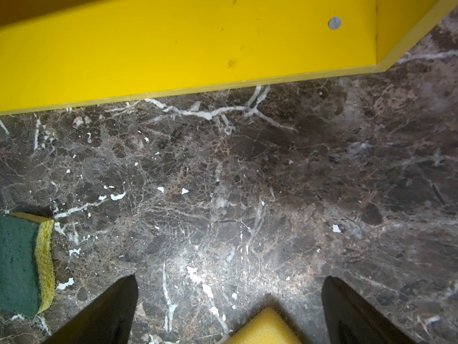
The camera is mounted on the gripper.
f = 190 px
Tool tip moves 76 mm along its heading. Still short of the yellow sponge at (265, 327) afterwards? Return a boolean.
Answer:
False
how much do i slide the jaws over and up or down so they're lined up on the yellow sponge at (265, 327)
Answer in millimetres.
Answer:
33 mm to the right, 94 mm down
